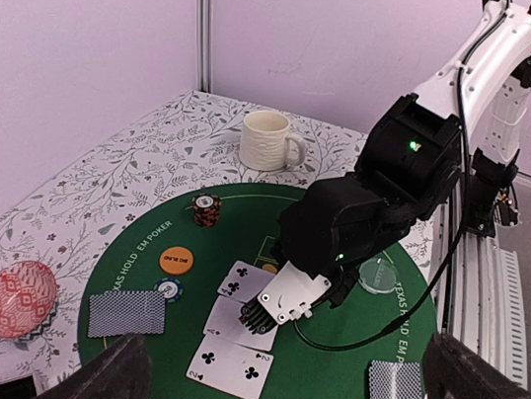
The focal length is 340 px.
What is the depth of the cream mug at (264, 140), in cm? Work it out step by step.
True span: about 11.7 cm
Edges: (241, 140), (303, 140)
Span in pixels = 303 - 241 = 62 px
Distance = focal length * true span / span in pixels = 340 * 11.7 / 62 = 64.2 cm
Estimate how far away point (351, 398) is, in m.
0.318
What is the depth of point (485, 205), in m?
0.564
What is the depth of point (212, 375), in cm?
32.5
